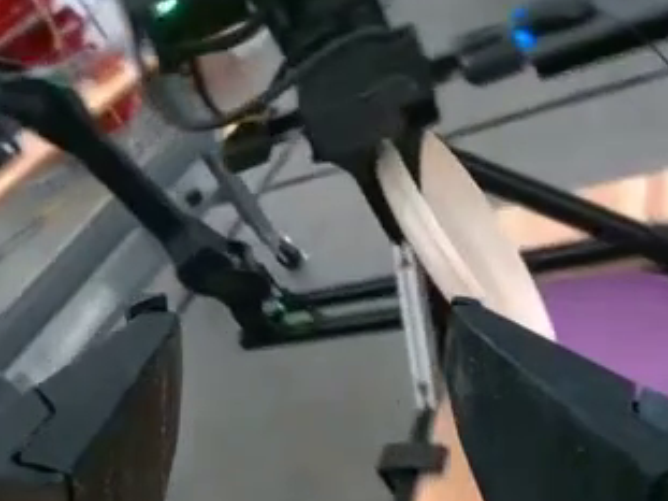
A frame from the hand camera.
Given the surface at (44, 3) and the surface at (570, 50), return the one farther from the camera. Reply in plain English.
Farther: the surface at (44, 3)
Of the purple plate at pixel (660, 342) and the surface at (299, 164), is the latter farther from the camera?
yes
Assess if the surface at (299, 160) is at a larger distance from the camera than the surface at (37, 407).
yes
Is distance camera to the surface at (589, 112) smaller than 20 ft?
yes
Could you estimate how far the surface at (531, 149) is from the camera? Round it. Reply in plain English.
The depth is 9 ft.
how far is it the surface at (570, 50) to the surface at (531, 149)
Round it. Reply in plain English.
It's about 6 ft.
